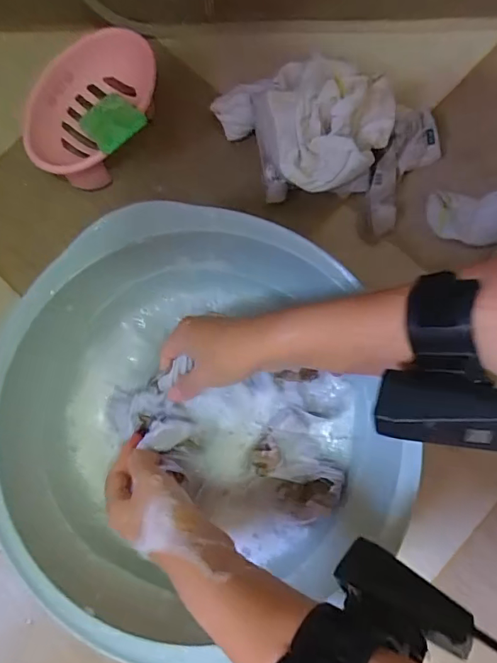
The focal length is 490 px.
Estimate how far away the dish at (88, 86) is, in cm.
48.5
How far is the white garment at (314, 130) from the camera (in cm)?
47.4
